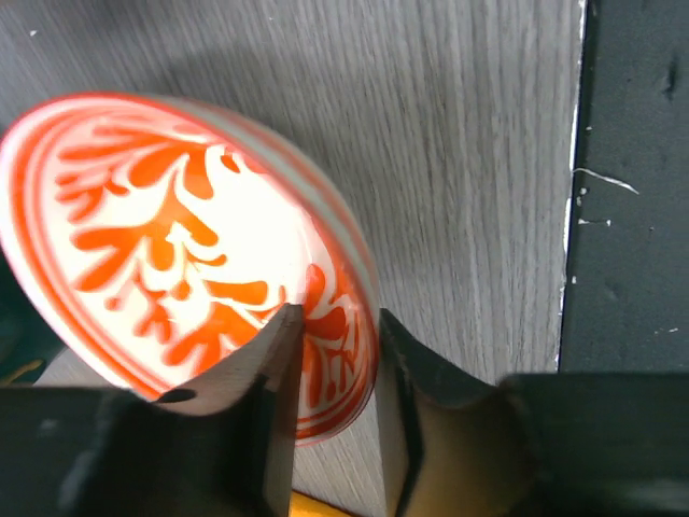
The range from the camera to the spot at pixel (419, 248) is 151 millimetres.
Compared with the spot at pixel (309, 113), the spot at pixel (514, 323) is farther from the lens by 25 millimetres.
The spot at pixel (191, 292) is at a depth of 160 millimetres.
